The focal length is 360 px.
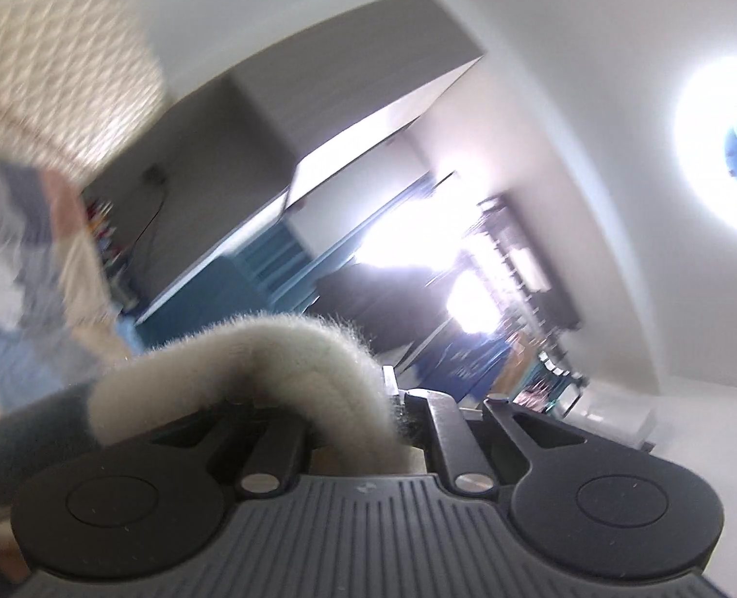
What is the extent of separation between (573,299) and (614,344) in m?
0.45

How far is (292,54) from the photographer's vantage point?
1.13m

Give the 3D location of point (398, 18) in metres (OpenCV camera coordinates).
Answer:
(0.131, -1.231, 1.242)

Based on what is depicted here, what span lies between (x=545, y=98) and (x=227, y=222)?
1573 millimetres

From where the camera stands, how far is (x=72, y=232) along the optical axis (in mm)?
596

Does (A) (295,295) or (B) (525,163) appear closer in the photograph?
(B) (525,163)

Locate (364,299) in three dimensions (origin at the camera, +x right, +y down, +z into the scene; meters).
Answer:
(-0.018, 0.000, 1.625)

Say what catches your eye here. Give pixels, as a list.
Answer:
- white fluffy fleece garment [282, 355]
- bright ceiling lamp [719, 142]

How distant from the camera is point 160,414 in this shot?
8.2 cm

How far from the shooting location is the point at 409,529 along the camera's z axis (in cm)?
4.9

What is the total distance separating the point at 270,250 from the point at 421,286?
1090mm

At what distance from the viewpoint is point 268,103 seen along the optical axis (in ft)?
3.68

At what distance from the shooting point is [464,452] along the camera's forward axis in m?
0.07

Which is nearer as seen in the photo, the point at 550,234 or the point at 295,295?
the point at 550,234

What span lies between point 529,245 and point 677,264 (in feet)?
3.31

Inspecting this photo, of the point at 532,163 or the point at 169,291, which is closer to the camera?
the point at 169,291

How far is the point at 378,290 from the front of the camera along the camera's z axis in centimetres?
161.8

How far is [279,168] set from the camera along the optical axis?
139.9 cm
